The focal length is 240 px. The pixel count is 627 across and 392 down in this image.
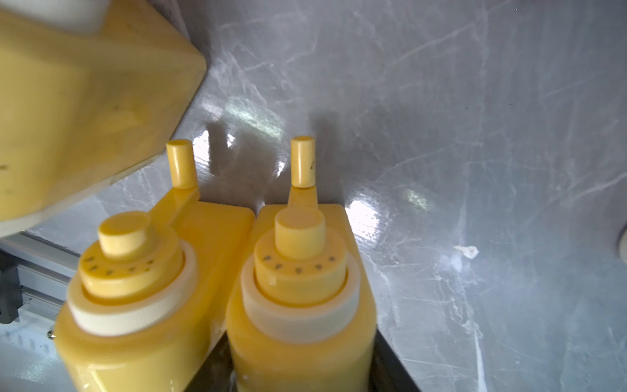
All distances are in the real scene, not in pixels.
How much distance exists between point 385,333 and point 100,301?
168 millimetres

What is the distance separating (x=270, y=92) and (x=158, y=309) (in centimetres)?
9.1

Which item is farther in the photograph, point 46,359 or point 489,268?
point 46,359

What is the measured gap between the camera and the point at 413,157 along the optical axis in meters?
0.12

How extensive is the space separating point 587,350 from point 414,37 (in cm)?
22.0

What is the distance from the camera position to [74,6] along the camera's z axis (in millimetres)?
47

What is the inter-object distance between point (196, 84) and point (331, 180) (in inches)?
3.00

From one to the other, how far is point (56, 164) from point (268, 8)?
0.294 feet

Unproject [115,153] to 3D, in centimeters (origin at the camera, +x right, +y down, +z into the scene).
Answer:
(-7.1, -1.4, 8.4)

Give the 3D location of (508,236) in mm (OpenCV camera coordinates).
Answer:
(106, 21, 137)

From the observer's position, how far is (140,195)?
139mm

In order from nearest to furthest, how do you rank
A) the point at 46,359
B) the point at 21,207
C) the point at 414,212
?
the point at 21,207 → the point at 414,212 → the point at 46,359

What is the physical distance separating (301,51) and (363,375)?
0.373ft

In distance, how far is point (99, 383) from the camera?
6.3 cm

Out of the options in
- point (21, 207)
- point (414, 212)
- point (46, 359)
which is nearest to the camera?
point (21, 207)

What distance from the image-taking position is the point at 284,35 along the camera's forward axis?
103mm

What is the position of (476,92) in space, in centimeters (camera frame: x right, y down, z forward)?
(7.0, -4.2, 10.8)

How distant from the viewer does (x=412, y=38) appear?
0.332 feet

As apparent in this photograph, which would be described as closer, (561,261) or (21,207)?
(21,207)

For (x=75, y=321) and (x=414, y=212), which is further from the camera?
(x=414, y=212)

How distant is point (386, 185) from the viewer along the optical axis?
0.13 metres

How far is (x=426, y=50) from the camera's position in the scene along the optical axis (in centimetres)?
10.3

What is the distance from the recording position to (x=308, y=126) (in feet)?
0.39
